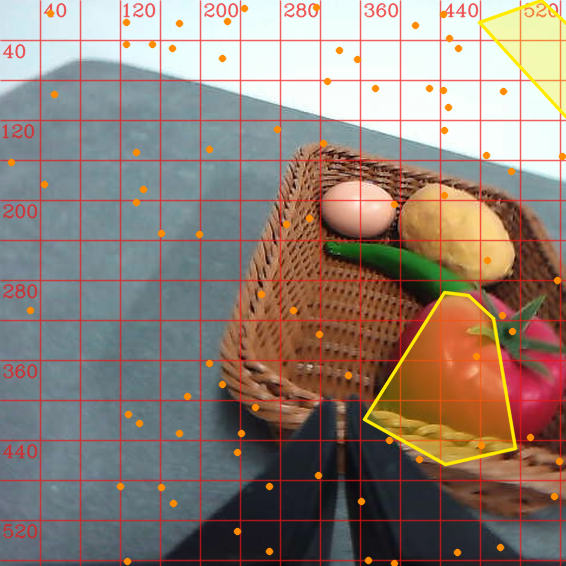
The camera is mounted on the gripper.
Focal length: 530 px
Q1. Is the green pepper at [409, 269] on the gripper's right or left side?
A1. Right.

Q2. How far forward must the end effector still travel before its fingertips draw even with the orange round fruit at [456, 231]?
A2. 256mm.

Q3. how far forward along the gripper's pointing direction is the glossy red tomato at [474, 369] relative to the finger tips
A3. 93mm.

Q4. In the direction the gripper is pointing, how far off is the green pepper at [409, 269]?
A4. 240mm.

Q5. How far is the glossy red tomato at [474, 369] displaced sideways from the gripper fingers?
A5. Right by 55mm.

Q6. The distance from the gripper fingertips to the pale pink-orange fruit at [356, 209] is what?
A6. 288mm.

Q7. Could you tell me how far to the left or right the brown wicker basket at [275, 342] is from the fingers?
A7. Left by 33mm.

